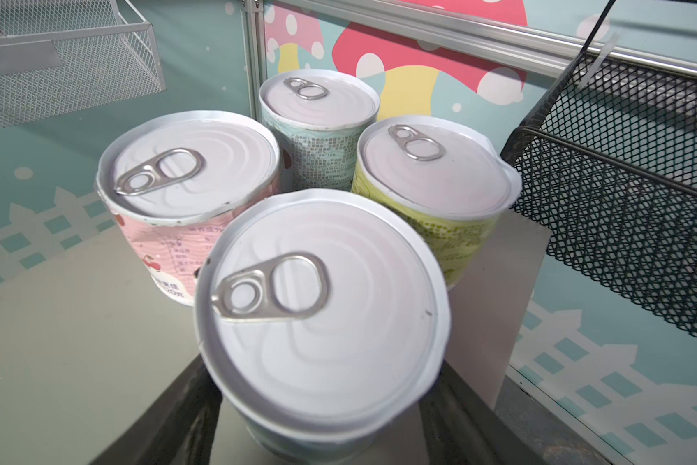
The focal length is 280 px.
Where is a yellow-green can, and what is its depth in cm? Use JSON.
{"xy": [430, 193], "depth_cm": 11.8}
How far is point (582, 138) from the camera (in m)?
0.280
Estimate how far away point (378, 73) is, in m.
0.444
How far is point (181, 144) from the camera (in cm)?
13.1
